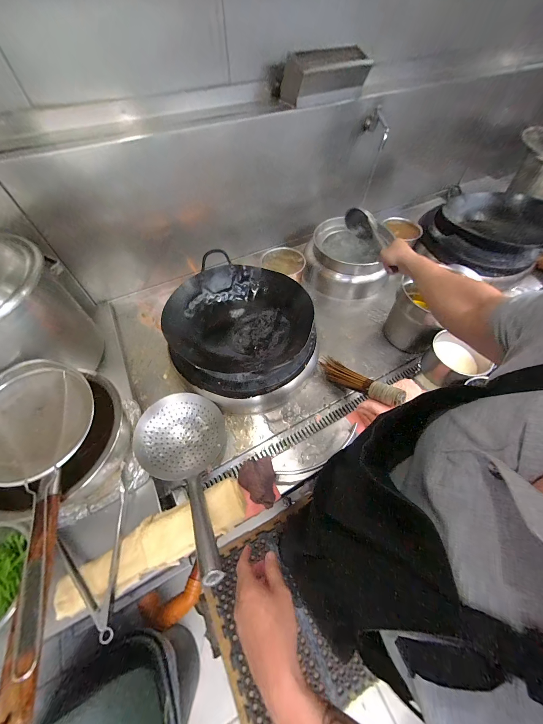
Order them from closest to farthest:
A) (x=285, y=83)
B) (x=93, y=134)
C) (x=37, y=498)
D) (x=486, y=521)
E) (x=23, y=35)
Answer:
(x=486, y=521) → (x=37, y=498) → (x=23, y=35) → (x=93, y=134) → (x=285, y=83)

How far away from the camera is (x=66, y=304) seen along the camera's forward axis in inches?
28.53

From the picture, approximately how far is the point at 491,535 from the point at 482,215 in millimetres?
1377

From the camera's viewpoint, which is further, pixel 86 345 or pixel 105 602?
pixel 86 345

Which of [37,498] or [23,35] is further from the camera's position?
[23,35]

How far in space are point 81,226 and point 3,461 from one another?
67.0cm

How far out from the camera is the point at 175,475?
624mm

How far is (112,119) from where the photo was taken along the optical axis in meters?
0.696

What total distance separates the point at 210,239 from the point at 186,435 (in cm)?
76.5

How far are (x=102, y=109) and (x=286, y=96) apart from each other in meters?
0.548

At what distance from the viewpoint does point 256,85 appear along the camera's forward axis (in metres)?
0.808

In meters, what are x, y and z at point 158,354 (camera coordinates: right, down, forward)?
(-0.387, -0.024, 0.885)

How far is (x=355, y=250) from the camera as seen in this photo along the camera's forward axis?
3.386 ft

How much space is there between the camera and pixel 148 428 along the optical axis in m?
0.689

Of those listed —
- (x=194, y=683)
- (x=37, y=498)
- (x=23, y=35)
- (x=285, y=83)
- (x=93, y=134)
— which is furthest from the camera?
(x=194, y=683)

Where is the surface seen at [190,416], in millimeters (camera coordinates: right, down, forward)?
(-234, 158, 744)

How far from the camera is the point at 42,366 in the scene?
58.8 cm

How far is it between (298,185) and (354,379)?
35.40 inches

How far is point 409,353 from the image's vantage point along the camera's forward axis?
880 mm

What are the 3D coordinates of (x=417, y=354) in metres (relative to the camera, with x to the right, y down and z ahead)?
(0.492, -0.024, 0.867)

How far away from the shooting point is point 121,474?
60.9cm

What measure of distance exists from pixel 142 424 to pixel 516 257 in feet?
4.581

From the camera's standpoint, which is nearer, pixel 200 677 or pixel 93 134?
pixel 93 134
